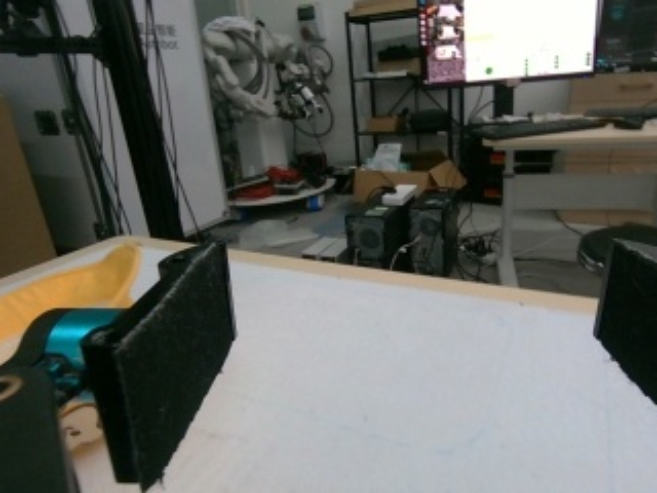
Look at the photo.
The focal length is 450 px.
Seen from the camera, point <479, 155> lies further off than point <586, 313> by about 239 centimeters.
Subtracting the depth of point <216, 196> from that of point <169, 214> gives -123 centimeters.
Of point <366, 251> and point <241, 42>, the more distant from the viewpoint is point <241, 42>.
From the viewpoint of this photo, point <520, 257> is 216 centimeters away.
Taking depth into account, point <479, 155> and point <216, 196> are 167 centimeters apart.
